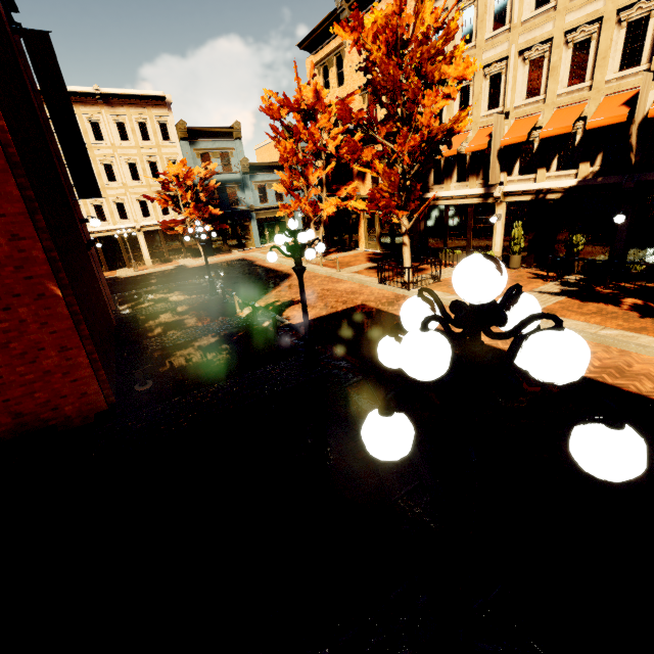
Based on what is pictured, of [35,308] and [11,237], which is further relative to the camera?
[35,308]

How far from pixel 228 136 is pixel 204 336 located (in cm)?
2692

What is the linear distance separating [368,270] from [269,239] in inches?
808

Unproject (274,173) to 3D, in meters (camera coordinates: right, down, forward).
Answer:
(-5.41, -15.81, 33.62)

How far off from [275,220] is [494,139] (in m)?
25.1

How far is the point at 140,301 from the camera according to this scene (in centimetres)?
1727

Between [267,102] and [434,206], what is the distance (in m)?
12.4

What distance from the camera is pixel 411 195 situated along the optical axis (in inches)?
508

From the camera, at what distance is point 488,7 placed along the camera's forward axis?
1439 cm

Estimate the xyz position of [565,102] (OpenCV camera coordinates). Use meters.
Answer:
(9.43, -8.86, 12.92)

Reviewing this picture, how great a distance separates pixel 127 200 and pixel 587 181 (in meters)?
31.9

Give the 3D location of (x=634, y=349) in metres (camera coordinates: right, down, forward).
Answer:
(7.40, 0.55, 7.88)

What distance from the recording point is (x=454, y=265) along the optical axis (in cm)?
1781

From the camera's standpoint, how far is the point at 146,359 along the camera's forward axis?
8688 millimetres

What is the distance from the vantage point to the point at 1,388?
21.6 ft

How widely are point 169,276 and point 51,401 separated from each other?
19004 mm

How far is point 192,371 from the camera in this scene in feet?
29.7

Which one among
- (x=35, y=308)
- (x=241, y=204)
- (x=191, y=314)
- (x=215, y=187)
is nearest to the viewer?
(x=35, y=308)

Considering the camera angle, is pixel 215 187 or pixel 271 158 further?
pixel 271 158

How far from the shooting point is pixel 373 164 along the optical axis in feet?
44.6

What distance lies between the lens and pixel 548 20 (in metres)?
12.7

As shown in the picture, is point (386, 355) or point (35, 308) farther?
point (35, 308)

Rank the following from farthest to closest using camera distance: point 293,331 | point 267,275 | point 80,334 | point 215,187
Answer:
point 215,187 → point 267,275 → point 293,331 → point 80,334
